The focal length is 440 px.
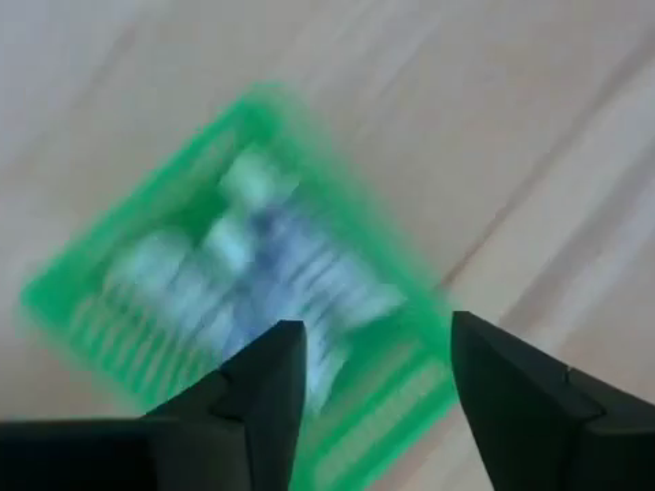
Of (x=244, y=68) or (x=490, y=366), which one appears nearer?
(x=490, y=366)

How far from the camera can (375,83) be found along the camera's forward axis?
21.7cm

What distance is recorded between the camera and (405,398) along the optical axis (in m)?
0.240

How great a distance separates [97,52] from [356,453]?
23.1cm

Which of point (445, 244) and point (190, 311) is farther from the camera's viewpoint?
point (445, 244)

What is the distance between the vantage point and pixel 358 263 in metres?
0.218

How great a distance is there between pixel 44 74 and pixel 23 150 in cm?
3.4

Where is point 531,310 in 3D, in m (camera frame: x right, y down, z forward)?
(0.123, 0.039, 0.262)

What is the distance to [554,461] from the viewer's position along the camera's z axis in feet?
0.208

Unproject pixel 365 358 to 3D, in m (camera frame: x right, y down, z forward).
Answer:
(0.020, 0.058, 0.228)

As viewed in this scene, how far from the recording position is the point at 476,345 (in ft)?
0.291

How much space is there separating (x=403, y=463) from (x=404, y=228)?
145 millimetres

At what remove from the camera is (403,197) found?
0.231 meters

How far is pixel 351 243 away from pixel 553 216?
0.126m

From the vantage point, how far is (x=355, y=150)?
22.1 centimetres

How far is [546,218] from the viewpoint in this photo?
0.252 m

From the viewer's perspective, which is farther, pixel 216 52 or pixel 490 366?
pixel 216 52

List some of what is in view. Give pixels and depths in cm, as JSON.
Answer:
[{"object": "white tubes", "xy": [243, 274], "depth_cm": 20.4}]
